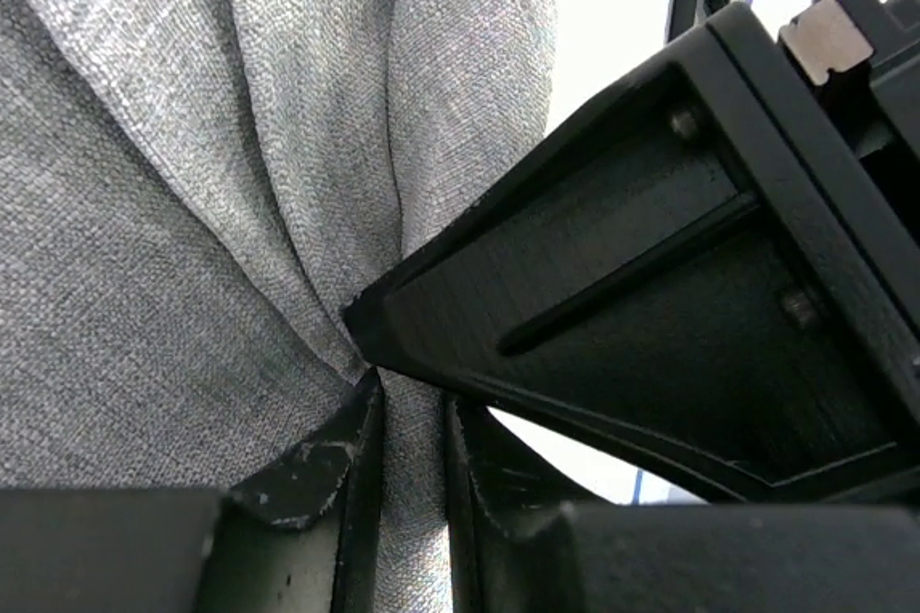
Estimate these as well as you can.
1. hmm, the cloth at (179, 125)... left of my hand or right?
left
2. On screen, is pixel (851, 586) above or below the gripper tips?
below
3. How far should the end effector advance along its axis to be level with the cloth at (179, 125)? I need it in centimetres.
0.9
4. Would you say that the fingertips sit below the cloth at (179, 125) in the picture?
yes
